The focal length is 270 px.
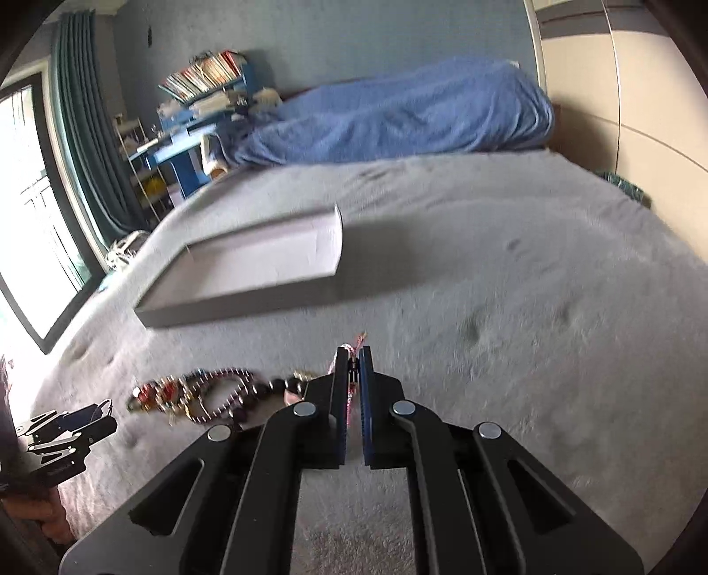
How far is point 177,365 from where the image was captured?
0.252 m

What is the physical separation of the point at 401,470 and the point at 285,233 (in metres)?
0.383

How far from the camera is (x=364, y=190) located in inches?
21.79

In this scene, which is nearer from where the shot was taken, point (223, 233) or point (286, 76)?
point (223, 233)

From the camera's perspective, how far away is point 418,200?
1.575ft

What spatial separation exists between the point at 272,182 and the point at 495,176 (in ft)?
2.122

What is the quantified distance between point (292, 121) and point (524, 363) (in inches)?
44.44

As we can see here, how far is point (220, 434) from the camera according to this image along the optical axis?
0.059 meters

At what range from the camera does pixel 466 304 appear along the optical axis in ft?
0.821

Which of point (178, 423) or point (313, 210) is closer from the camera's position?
point (178, 423)

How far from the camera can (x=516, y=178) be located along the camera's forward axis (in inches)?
20.53

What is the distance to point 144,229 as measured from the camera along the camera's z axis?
5.445 feet

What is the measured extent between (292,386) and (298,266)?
18.7 centimetres

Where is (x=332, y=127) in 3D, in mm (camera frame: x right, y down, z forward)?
(-69, -604, 883)

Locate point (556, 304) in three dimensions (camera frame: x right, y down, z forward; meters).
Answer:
(0.211, 0.015, 0.220)

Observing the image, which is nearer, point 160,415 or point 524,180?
point 160,415

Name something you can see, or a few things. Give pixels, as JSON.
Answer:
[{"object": "pink cord bracelet", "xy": [351, 400]}]

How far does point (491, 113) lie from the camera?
661 millimetres
